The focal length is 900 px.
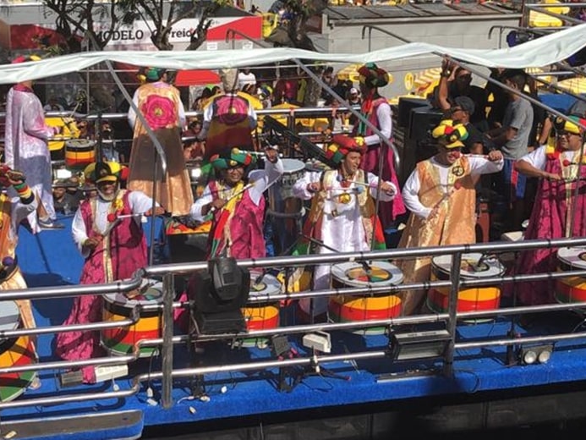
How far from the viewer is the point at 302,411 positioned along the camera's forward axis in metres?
5.54

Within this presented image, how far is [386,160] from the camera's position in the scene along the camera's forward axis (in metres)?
8.64

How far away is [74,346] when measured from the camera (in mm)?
5664

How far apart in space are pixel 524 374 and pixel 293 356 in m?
1.47

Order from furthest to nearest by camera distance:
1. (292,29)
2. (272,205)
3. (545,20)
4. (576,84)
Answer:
(545,20) → (292,29) → (576,84) → (272,205)

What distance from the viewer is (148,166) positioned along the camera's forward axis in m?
8.76

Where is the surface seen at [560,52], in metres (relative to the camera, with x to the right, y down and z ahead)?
(2.01, -1.26, 6.79)

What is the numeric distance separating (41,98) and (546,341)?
37.5 ft

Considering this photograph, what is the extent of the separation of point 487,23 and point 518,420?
1661 cm

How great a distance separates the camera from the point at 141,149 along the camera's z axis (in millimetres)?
8663

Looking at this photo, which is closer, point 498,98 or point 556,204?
point 556,204

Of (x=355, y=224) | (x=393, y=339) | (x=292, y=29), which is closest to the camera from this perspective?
(x=393, y=339)

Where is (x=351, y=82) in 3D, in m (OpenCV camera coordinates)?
(0.89, -2.10, 13.76)

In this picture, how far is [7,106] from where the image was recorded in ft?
27.1

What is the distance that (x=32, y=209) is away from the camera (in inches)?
229

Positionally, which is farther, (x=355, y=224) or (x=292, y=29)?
(x=292, y=29)

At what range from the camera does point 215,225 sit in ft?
20.3

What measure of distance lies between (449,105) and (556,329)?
9.97 ft

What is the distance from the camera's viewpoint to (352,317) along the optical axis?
570 cm

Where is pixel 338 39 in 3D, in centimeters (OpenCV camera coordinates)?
(103, -406, 2028)

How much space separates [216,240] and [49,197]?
122 inches

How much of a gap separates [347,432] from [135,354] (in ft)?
5.08
